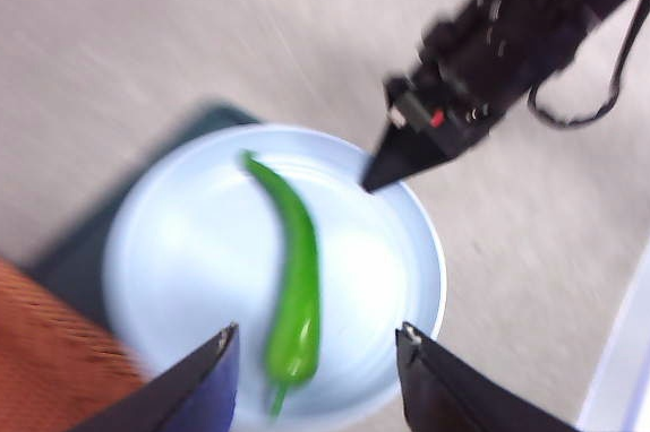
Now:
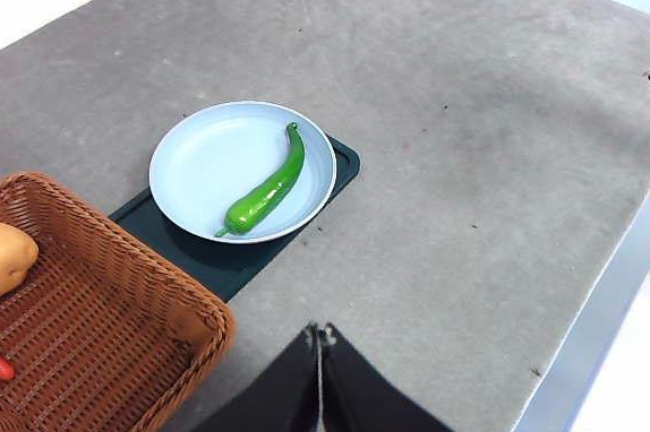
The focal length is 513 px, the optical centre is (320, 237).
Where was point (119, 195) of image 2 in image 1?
[35, 229]
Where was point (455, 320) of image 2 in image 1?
hidden
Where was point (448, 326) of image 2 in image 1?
hidden
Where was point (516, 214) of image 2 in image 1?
[524, 226]
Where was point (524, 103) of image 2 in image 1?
hidden
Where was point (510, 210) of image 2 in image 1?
[516, 222]
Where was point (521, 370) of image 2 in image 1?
hidden
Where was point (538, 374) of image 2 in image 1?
out of view
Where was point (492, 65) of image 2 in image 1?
hidden
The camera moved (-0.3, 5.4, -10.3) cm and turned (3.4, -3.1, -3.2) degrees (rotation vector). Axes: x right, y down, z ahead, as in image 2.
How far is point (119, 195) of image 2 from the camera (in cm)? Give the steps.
In image 1: (35, 229)
Lens distortion: small
With the camera's turn undone = (35, 229) rotated by (-3.4, 3.1, 3.2) degrees = (70, 245)
Disparity in y = 245 − 195 = 50 px
Pixels from centre = 245 − 237 = 8 px
Depth = (focal length × move down − pixels from centre × move ahead) / disparity = (513 × 5.4 − 8 × (-10.3)) / 50 = (2770.2 − (-82.4)) / 50 = 2852.6 / 50 = 57.1 cm
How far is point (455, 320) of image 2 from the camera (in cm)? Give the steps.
In image 1: hidden, so can't triangulate
Estimated depth ≈ 48.8 cm
